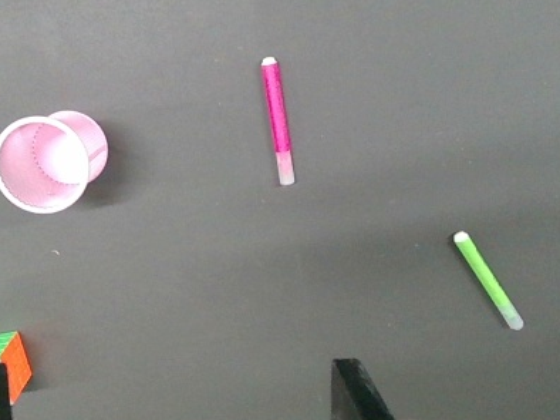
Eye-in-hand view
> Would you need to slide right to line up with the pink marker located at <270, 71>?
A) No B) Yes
B
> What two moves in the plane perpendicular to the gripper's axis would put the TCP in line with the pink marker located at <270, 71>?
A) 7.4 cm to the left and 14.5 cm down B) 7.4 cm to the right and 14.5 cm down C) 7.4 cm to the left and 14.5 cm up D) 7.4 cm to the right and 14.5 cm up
D
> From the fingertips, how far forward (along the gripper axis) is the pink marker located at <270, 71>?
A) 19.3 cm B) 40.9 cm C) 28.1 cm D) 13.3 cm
B
